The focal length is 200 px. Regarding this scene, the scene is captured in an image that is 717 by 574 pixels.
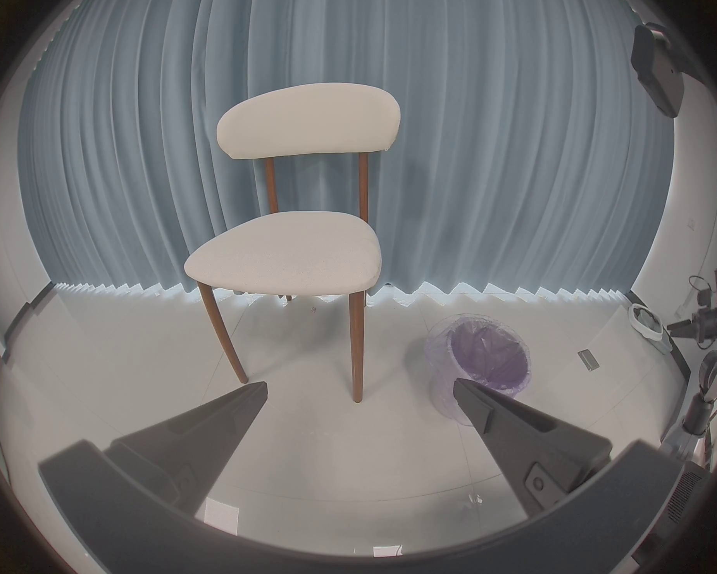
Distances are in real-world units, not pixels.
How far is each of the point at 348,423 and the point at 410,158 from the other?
92.1 cm

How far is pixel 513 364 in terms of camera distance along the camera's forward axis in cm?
44.6

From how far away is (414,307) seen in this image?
957mm

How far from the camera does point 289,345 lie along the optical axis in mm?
785

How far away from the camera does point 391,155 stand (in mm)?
616

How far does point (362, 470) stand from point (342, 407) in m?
0.20

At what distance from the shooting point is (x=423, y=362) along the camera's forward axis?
2.332 feet

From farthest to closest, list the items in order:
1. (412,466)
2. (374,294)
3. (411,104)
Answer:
(374,294)
(411,104)
(412,466)

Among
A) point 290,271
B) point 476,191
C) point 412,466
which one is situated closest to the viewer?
point 290,271

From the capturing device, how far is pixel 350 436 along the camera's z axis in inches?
20.04

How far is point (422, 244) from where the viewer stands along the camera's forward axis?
83.7 centimetres

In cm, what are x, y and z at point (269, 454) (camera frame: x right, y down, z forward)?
(-26.0, 49.1, 45.2)

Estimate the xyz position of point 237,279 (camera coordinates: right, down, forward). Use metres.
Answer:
(-0.211, -0.012, 0.318)

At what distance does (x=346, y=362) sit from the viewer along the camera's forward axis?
2.381 feet

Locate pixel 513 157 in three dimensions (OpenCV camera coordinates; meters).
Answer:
(0.648, -0.540, 0.617)

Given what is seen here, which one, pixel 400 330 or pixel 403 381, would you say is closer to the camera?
pixel 403 381

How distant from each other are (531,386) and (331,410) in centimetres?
73.6

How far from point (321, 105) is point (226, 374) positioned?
945mm

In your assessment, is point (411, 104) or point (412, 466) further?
point (411, 104)

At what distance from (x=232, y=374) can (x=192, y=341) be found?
33.1 cm

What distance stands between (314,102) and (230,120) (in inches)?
9.28

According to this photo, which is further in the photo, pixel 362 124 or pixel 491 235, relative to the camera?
pixel 491 235

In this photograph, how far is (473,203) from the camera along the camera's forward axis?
28.17 inches
